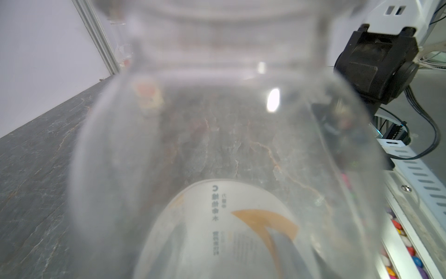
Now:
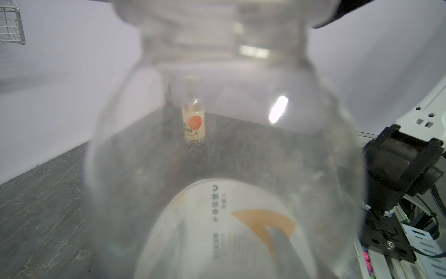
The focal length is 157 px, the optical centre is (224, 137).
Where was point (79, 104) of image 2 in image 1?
out of view
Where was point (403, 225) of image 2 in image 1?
[378, 139]
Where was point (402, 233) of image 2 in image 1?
[379, 146]
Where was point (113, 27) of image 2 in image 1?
out of view
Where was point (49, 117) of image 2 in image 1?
out of view
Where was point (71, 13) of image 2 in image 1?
out of view
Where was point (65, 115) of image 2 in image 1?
out of view
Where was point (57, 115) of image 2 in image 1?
out of view
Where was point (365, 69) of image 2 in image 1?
out of view
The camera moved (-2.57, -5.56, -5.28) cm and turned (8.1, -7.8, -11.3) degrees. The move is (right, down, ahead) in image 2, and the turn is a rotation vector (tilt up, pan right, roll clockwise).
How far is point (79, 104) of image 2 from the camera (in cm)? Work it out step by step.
In image 1: out of view, so can't triangulate
Estimated depth ~ 49.1 cm
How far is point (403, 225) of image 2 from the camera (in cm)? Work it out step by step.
In image 1: (378, 139)
Lens distortion: small, but non-square pixels can throw off triangulation
Estimated depth ~ 28.5 cm
